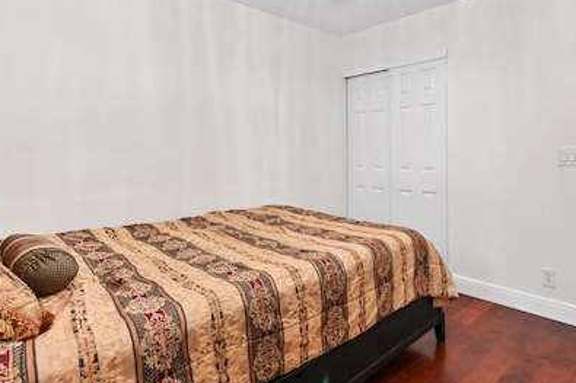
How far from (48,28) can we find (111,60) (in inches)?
15.5

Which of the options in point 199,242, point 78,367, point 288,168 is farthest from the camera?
point 288,168

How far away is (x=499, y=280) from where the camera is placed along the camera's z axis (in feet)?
9.64

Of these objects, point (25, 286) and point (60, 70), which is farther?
point (60, 70)

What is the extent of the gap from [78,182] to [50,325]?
5.77 feet

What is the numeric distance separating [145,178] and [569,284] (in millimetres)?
3177

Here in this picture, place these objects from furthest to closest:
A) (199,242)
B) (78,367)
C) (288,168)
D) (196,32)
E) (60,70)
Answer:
(288,168) > (196,32) > (60,70) > (199,242) > (78,367)

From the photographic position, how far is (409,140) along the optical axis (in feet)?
11.7

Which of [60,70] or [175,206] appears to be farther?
[175,206]

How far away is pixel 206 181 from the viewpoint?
3.33 m

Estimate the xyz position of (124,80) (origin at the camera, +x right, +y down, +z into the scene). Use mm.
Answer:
(-1175, -826, 2876)

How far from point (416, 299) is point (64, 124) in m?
2.50

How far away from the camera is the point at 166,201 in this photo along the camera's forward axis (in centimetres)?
315

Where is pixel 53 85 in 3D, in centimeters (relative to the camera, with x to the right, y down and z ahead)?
(-151, -71, 263)

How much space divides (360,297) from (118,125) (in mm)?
2129

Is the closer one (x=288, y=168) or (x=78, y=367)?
(x=78, y=367)

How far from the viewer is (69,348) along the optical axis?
1133 mm

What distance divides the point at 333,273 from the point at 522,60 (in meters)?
2.27

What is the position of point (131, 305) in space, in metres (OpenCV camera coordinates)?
(-0.50, 0.37, 1.37)

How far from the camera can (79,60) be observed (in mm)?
2699

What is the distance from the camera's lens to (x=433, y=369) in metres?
2.13

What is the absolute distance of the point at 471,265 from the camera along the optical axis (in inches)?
123

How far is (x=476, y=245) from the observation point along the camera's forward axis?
3074 mm
